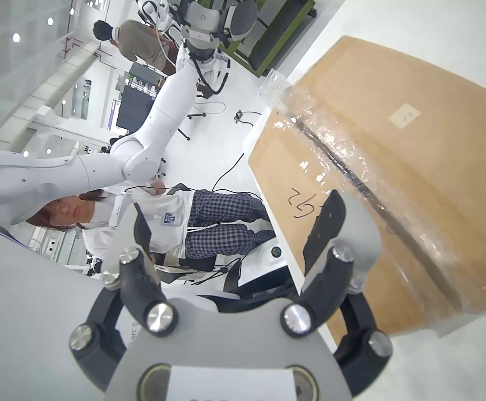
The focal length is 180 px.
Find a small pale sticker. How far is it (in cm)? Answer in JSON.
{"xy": [405, 114], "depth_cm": 15.6}
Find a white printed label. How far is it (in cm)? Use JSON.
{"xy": [190, 383], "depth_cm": 4.2}
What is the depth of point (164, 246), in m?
0.927
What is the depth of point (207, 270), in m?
1.002
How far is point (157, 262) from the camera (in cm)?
117.2
